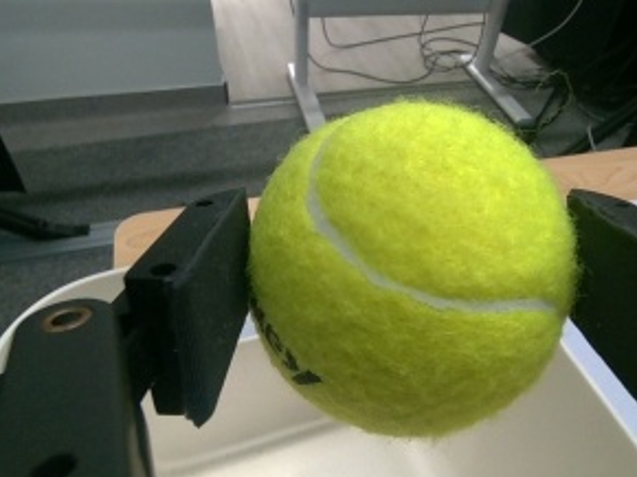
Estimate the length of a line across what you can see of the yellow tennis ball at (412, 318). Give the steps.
True size: about 5.3 cm
Edge pixels: (412, 102), (412, 436)
Size in the image = 436 - 102 = 334 px
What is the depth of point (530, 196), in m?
0.07
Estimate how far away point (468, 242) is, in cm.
6.4
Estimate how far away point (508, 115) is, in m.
1.82
